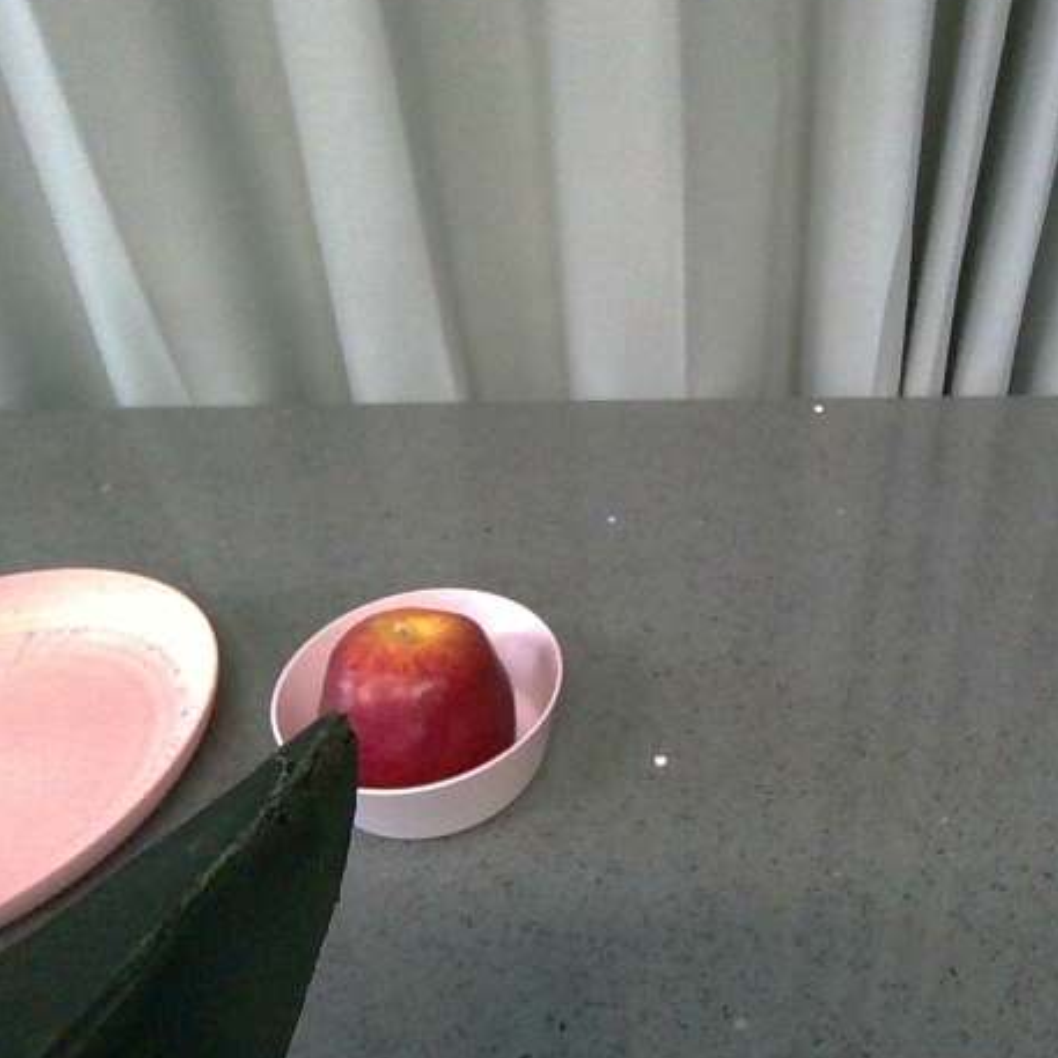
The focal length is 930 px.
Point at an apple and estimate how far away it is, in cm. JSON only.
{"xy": [422, 688], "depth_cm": 35.0}
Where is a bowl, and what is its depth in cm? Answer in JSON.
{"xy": [443, 809], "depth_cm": 35.3}
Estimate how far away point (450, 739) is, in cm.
35.7
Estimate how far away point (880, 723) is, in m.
0.428
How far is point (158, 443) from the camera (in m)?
0.686
